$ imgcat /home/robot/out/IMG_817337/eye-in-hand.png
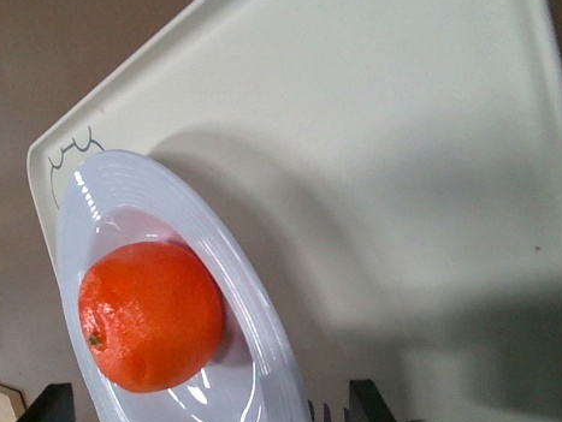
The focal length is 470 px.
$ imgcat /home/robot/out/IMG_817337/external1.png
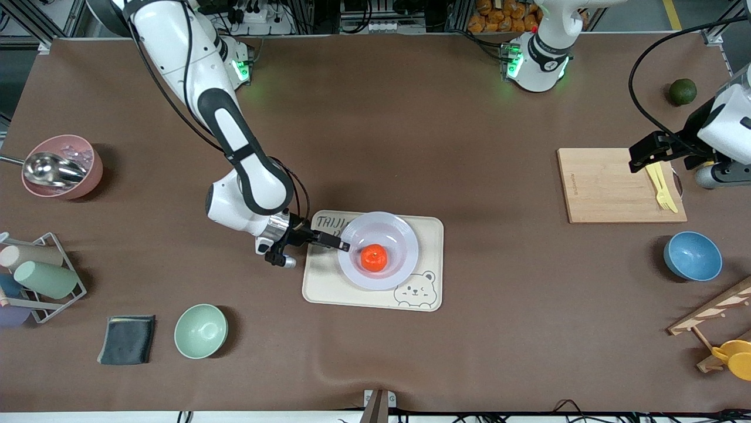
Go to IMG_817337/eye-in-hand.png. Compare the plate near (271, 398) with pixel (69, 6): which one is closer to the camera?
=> the plate near (271, 398)
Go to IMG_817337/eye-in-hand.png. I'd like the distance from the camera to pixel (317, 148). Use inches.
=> 7.0 inches
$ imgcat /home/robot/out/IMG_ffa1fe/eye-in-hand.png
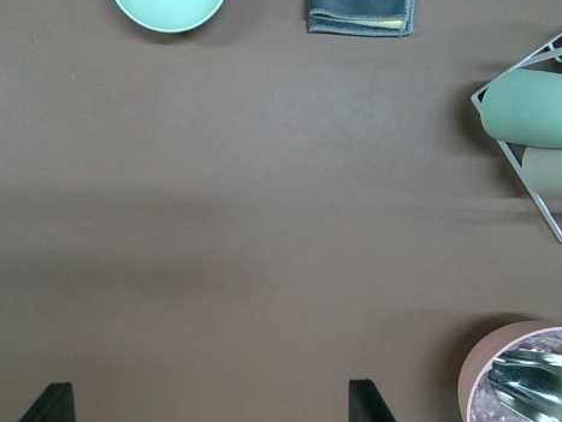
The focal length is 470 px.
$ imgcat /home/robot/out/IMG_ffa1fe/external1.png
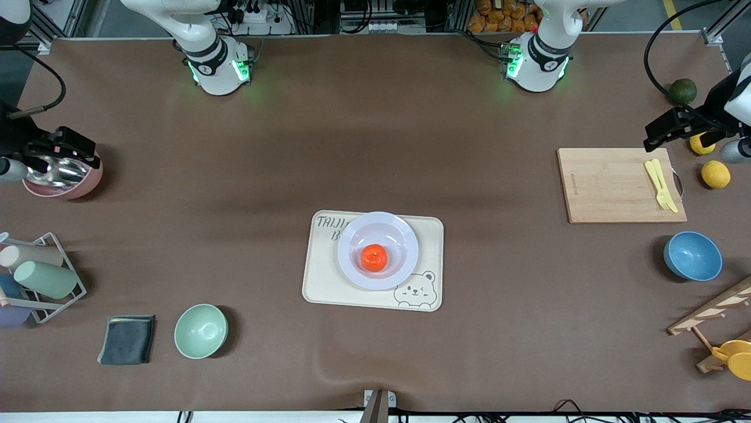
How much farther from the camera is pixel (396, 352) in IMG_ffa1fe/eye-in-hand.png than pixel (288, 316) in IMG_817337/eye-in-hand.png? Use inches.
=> 16.0 inches
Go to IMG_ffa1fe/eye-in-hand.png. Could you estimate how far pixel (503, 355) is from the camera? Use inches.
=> 22.6 inches
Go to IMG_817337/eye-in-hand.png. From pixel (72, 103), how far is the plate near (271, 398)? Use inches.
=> 9.8 inches
